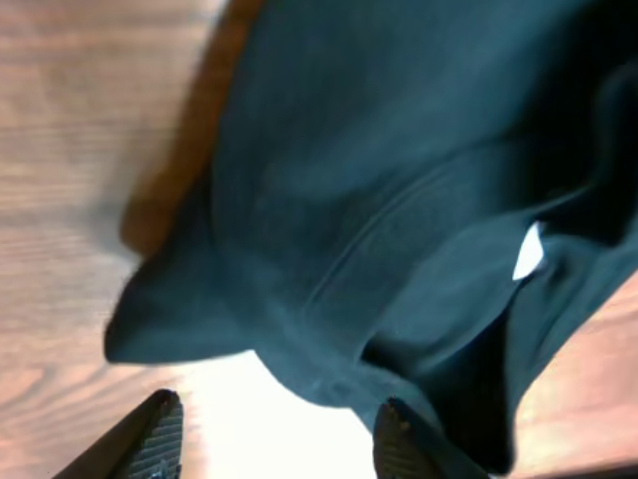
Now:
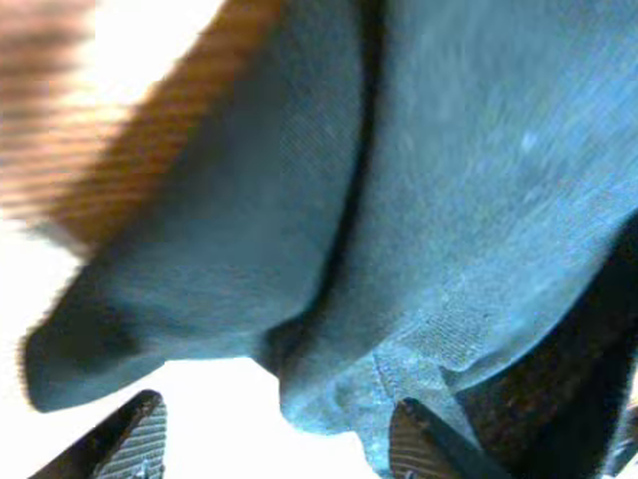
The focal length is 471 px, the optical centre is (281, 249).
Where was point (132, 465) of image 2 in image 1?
on the gripper
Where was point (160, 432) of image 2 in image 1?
on the gripper
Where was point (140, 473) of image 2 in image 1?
on the gripper
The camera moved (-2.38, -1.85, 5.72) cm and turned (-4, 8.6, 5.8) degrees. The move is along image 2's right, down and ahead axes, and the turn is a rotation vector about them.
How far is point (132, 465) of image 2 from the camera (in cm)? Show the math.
Match in image 1: it moves with the camera, so can't triangulate
Estimated depth ≈ 7.5 cm
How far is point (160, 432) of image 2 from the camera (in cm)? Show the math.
Match in image 1: it moves with the camera, so can't triangulate
Estimated depth ≈ 9.5 cm
